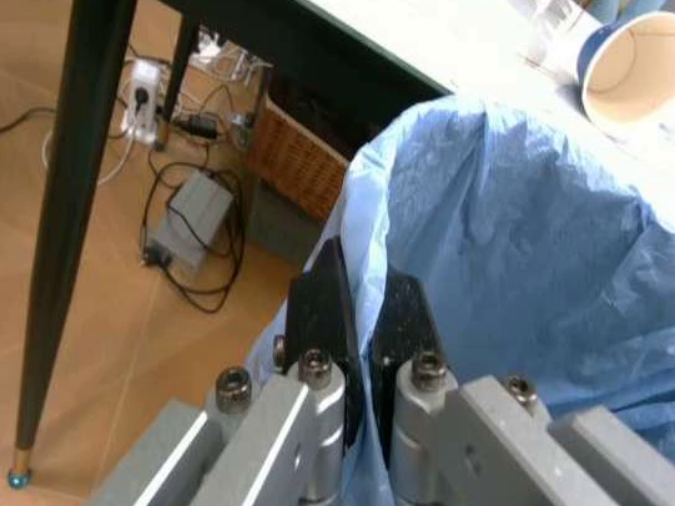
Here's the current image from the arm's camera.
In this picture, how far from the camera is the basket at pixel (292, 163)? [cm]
approx. 109.5 cm
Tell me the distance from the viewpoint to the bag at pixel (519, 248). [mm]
approx. 213 mm
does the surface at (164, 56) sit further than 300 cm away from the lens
no
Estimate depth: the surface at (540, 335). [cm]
approx. 22.9 cm
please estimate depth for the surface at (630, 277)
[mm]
approx. 208 mm
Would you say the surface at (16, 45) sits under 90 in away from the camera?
yes
